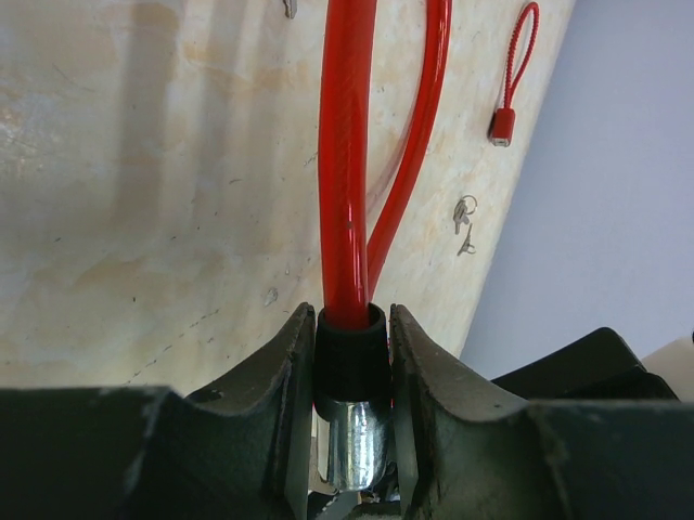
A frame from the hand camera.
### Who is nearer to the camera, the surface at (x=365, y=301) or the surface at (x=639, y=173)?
The surface at (x=365, y=301)

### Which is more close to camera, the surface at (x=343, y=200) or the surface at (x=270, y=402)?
The surface at (x=270, y=402)

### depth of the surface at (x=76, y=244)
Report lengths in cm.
10.9 cm

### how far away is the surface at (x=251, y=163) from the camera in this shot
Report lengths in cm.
15.6 cm

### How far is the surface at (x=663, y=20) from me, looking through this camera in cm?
65.0 cm

